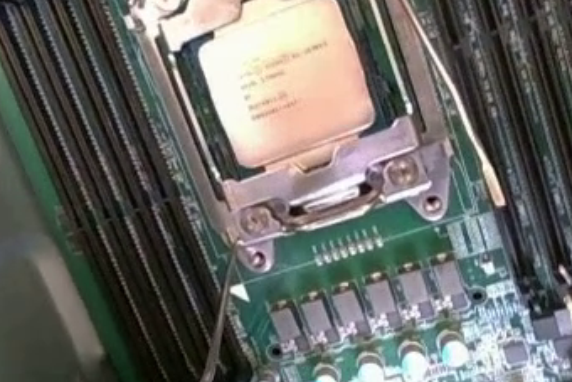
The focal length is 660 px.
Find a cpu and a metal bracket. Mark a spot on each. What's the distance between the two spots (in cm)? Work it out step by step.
Cpu: at (285, 83), depth ≈ 18.9 cm
Metal bracket: at (333, 174), depth ≈ 19.3 cm
Offset across the image ≈ 2.9 cm
Depth offset = 19.3 - 18.9 = 0.4 cm
Distance = sqrt(offset across the image^2 + depth offset^2) = sqrt(2.9^2 + 0.4^2) = 2.9 cm
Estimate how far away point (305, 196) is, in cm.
19.7
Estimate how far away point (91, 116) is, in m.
0.21
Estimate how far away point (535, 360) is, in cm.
20.7
